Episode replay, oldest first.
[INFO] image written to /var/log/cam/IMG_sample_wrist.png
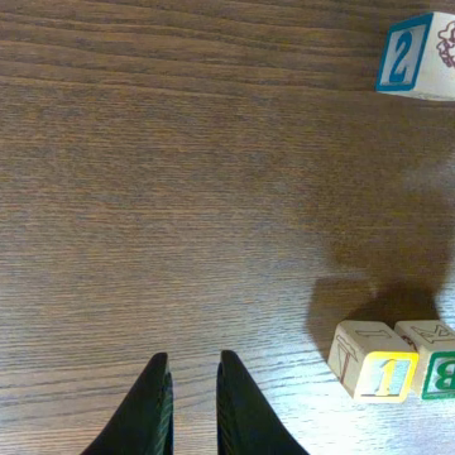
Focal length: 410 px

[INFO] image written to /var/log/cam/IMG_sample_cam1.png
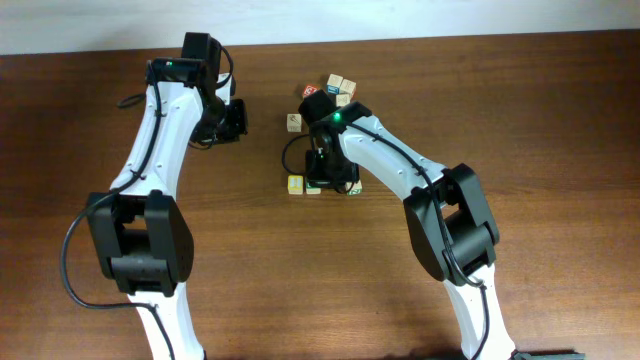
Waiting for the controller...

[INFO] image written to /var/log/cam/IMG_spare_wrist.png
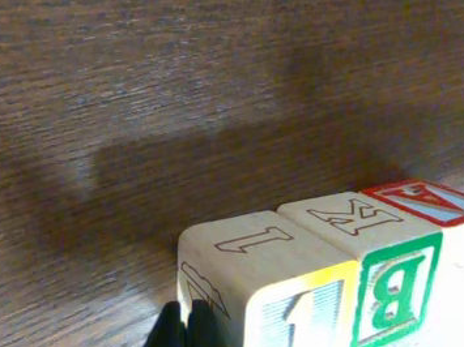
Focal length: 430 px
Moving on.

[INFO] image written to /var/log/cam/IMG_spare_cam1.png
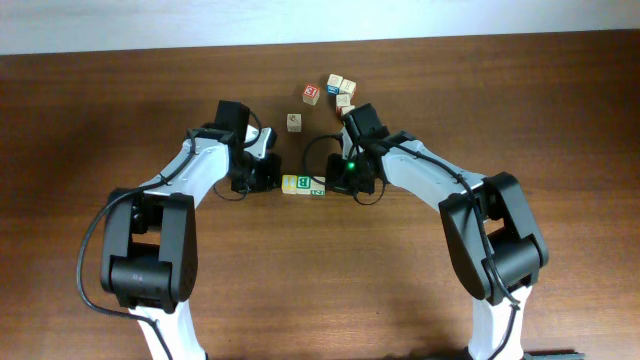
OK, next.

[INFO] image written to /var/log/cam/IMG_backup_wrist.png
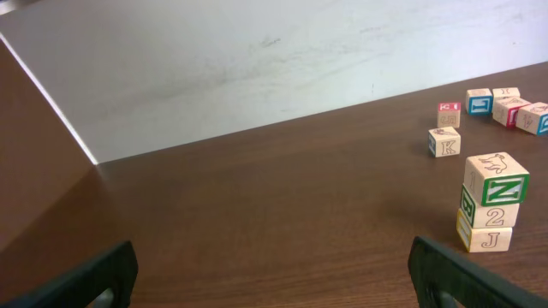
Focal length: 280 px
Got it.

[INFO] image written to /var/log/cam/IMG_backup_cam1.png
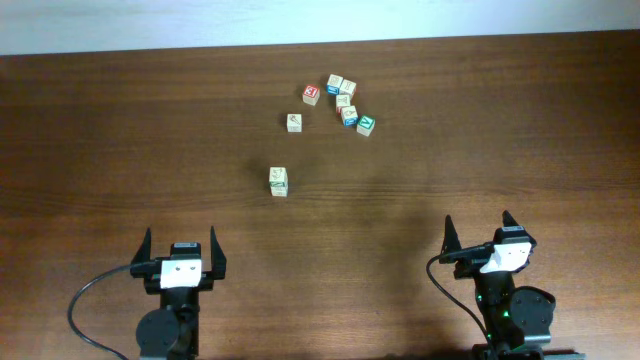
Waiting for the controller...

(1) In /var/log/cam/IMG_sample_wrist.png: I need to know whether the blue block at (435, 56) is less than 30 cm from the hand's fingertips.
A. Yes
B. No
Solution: A
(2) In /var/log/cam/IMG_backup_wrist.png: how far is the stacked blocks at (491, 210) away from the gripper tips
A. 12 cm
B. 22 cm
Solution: B
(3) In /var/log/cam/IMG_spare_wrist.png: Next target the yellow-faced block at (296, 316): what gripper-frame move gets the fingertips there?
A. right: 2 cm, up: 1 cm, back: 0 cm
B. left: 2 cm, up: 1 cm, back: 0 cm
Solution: A
